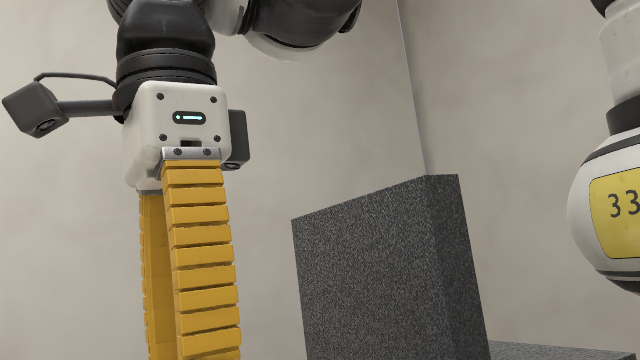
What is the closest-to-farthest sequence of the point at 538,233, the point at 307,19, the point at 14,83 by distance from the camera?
the point at 307,19, the point at 14,83, the point at 538,233

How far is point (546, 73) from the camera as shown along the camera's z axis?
7.315ft

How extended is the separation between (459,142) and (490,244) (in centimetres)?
58.4

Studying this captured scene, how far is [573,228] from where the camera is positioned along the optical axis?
57.9cm

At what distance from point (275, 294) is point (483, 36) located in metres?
1.70

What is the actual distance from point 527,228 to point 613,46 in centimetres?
193.4

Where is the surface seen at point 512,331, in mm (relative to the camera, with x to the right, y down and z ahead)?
(964, 759, 2425)

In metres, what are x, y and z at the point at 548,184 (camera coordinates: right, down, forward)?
(1.054, 0.021, 2.234)

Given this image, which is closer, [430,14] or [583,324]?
[583,324]

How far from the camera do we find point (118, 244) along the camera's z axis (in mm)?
1986

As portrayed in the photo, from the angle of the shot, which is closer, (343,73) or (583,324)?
(583,324)

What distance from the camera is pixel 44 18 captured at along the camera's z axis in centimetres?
203.5

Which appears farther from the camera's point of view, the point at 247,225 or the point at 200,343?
the point at 247,225

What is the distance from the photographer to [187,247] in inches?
9.97

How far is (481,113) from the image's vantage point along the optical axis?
256.4 centimetres

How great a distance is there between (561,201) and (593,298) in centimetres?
43.1

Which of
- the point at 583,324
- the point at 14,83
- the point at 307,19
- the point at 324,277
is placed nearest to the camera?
the point at 307,19

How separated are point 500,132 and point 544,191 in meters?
0.38

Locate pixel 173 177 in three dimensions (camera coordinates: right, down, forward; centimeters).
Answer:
(-7.9, -0.1, 26.1)

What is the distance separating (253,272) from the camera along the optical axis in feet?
7.34

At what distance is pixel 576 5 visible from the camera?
2098 millimetres

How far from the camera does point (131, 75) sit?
0.29 m

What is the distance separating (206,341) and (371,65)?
274.4cm
